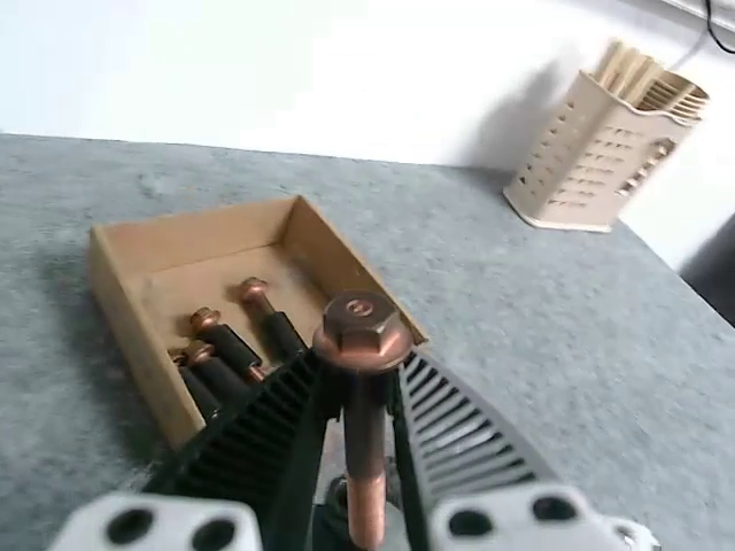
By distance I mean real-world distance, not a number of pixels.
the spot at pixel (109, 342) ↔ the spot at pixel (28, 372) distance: 4 centimetres
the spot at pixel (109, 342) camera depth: 31 centimetres
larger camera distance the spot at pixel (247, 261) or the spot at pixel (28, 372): the spot at pixel (247, 261)
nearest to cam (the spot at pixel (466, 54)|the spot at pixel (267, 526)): the spot at pixel (267, 526)
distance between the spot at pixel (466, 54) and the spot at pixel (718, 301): 105 centimetres
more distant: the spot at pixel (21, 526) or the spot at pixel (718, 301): the spot at pixel (718, 301)
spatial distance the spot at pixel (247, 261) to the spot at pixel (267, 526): 33 centimetres
